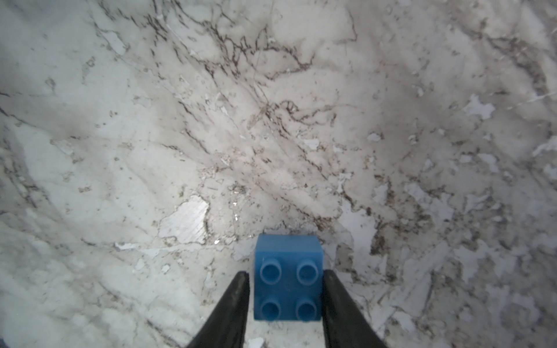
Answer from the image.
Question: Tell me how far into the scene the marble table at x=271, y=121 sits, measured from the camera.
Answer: 10.4 centimetres

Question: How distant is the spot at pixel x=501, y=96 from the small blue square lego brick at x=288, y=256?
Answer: 13.7 centimetres

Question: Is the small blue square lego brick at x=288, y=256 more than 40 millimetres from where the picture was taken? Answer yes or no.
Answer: Yes

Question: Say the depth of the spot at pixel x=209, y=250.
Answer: 10.8 centimetres

